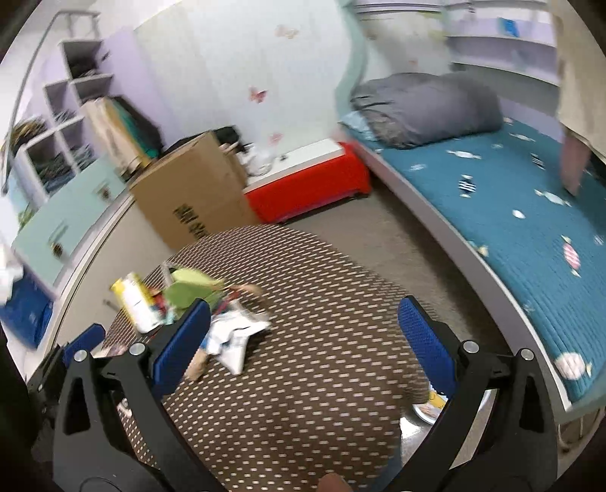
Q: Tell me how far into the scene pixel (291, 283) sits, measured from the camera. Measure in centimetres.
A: 31.4 centimetres
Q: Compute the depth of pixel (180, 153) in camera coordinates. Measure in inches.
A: 35.0 inches
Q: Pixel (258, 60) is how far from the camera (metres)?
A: 1.228 metres
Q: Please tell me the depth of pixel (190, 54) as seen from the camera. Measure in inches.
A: 43.0 inches
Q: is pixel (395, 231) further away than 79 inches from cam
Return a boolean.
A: false
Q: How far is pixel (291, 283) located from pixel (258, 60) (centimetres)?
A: 155.7 centimetres
